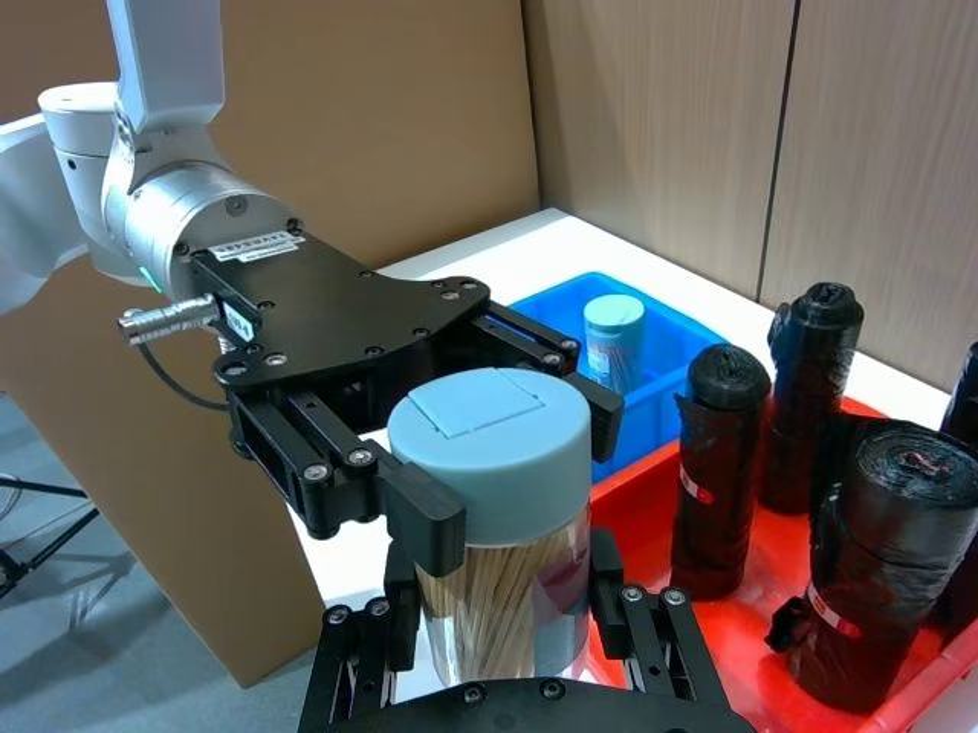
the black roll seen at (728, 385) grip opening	0.04 m
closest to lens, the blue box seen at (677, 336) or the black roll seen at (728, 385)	the black roll
